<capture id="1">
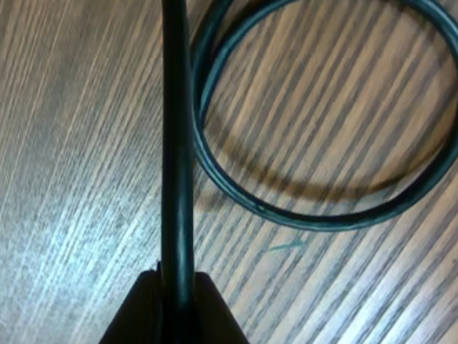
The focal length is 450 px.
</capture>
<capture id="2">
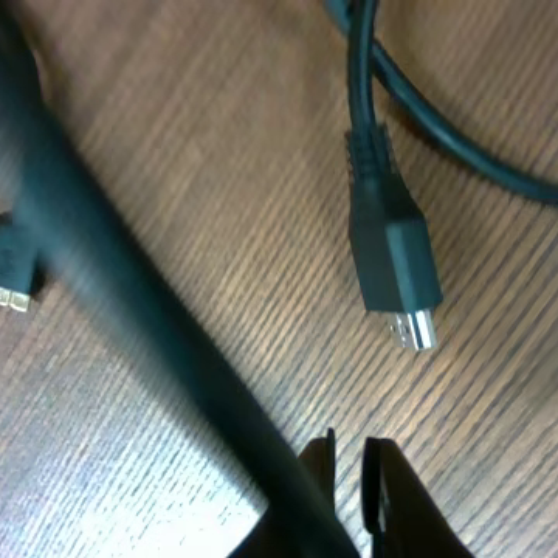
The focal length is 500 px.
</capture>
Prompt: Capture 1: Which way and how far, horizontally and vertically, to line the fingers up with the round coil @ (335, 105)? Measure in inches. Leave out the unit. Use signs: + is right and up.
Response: (2.1, 0.6)

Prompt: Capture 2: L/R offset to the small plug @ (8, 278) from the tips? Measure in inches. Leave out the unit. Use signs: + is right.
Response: -4.0

